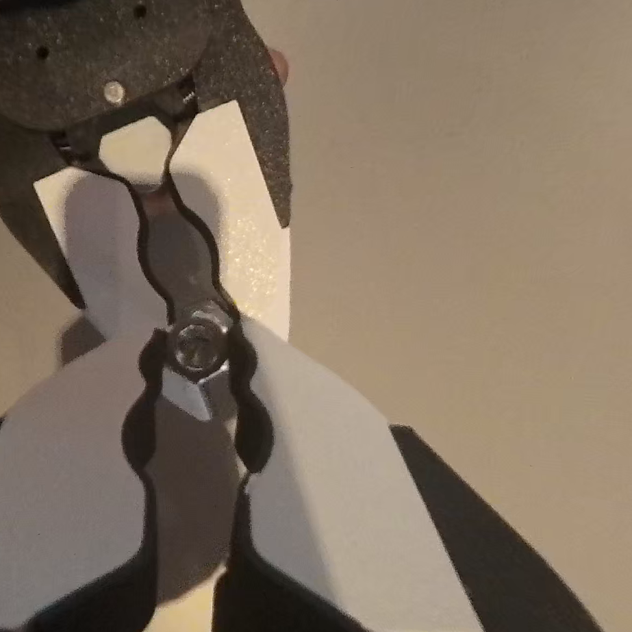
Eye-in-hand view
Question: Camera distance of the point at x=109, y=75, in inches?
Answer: 6.2 inches.

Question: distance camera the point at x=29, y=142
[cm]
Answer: 15.6 centimetres, roughly.

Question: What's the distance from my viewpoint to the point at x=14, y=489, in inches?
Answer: 2.8 inches, roughly.

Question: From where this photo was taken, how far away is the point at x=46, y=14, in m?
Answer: 0.152 metres from the camera.

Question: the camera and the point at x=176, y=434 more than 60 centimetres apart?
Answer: No.

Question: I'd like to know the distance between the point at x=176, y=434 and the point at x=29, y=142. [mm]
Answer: Around 162 millimetres.

